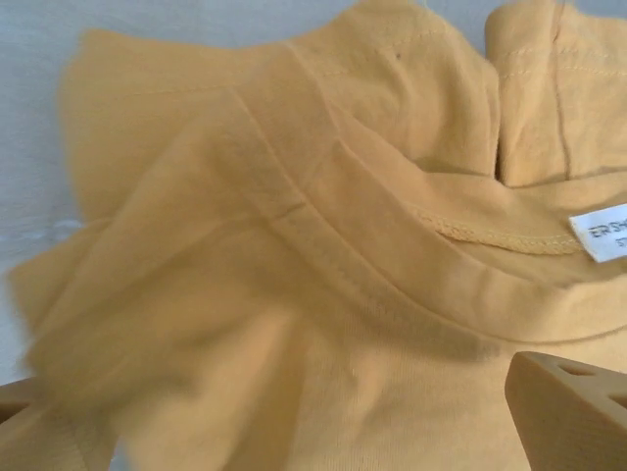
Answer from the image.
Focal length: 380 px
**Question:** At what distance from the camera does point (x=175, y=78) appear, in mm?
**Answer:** 124 mm

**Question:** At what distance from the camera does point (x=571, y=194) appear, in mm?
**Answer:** 162 mm

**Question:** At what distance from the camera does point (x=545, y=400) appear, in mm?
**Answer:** 80 mm

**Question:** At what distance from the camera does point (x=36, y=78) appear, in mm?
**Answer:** 115 mm

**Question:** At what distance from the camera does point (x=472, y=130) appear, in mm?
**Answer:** 145 mm

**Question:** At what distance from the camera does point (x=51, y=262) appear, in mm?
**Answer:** 109 mm

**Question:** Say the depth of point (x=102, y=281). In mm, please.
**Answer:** 104 mm

